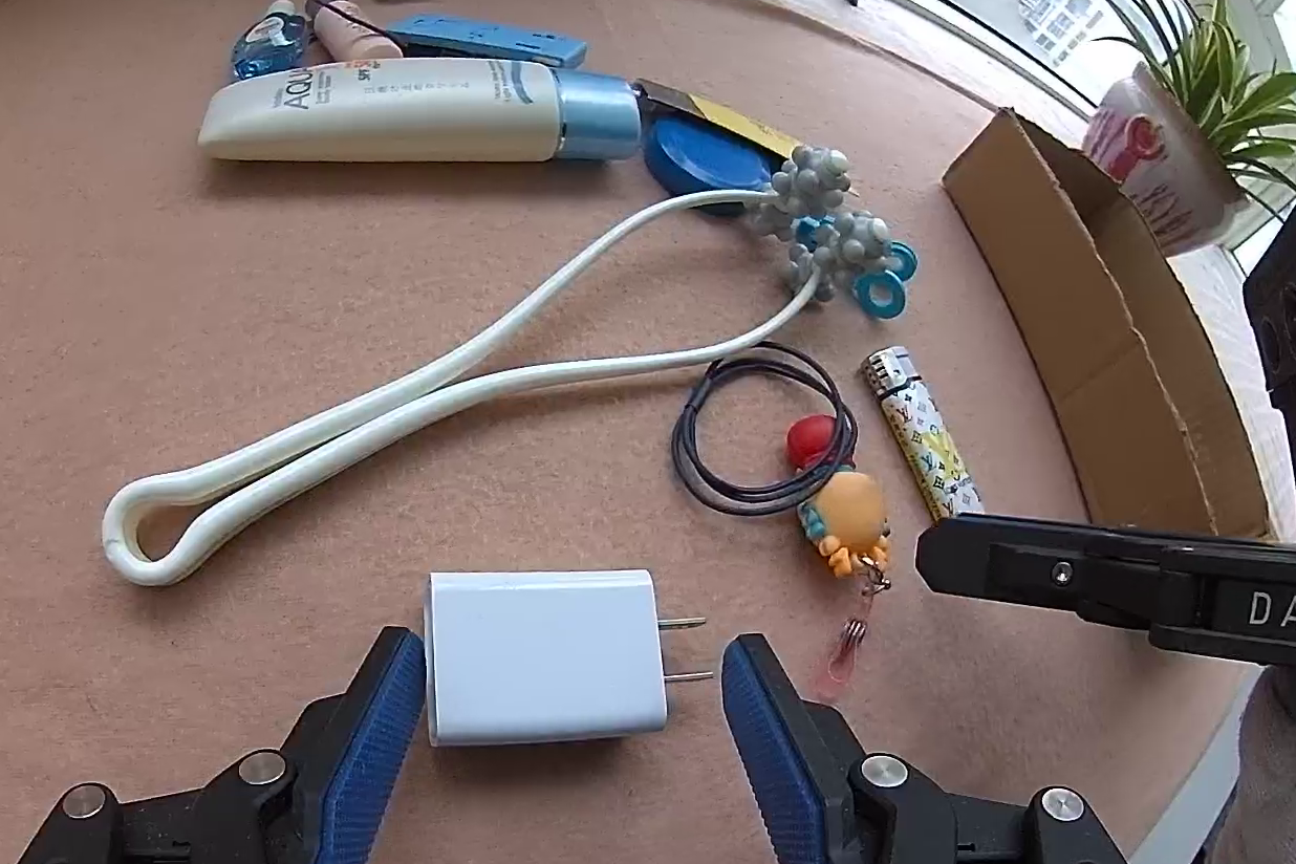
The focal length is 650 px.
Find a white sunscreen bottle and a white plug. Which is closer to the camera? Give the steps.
White sunscreen bottle: at (369, 108), depth ≈ 16.3 cm
White plug: at (556, 652), depth ≈ 11.9 cm
Comparison: 11.9 < 16.3
Answer: white plug
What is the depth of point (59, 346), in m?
0.133
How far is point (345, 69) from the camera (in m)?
0.166
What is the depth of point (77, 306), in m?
0.138
